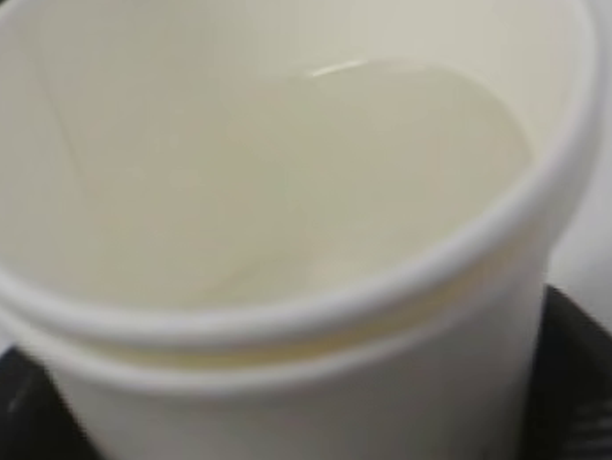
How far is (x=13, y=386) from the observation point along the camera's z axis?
93mm

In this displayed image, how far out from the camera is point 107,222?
128 mm

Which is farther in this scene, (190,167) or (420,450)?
(190,167)

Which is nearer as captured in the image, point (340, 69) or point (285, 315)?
point (285, 315)

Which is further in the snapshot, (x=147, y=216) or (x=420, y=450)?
(x=147, y=216)

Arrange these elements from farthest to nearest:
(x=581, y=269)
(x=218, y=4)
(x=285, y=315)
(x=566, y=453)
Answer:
(x=581, y=269) > (x=218, y=4) > (x=566, y=453) > (x=285, y=315)

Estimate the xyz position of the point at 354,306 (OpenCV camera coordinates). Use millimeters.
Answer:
(4, 6, 74)

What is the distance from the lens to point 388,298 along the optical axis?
0.074 metres

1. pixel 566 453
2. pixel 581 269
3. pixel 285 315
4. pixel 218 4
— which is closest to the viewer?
pixel 285 315

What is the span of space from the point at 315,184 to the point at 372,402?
65 mm

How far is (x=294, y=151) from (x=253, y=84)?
1.3cm

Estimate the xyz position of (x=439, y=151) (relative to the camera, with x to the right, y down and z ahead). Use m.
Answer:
(0.020, -0.012, 0.126)

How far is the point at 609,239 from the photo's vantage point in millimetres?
230

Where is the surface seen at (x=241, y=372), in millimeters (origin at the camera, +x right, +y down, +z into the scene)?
(-6, 12, 76)

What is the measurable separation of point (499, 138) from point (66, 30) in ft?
0.197

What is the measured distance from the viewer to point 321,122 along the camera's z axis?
0.136 meters

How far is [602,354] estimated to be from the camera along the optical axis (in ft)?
0.317

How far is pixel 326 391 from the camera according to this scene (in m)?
0.079

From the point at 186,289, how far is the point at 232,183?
0.75 inches

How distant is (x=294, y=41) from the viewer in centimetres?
13.1

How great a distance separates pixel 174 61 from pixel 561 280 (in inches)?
5.30

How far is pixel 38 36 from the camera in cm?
11.3

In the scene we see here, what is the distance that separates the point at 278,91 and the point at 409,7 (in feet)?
0.085
